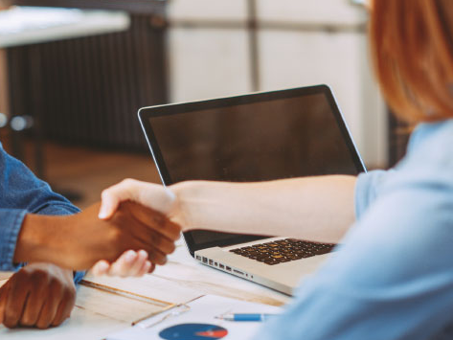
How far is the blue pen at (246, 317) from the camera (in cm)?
121.3
